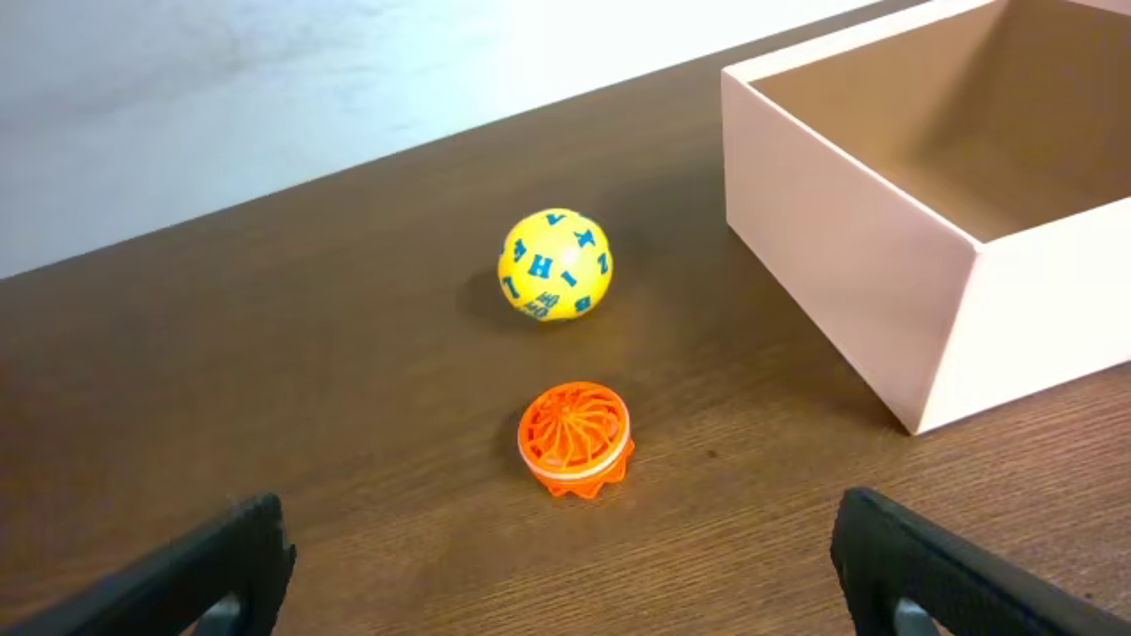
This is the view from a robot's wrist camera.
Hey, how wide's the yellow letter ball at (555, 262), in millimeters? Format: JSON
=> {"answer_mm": 62}
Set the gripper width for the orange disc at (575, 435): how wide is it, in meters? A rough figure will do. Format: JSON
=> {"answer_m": 0.05}
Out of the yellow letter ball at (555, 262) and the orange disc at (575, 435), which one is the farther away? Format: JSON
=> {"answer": "yellow letter ball"}
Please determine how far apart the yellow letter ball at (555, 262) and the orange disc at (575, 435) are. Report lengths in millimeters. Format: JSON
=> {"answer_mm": 95}
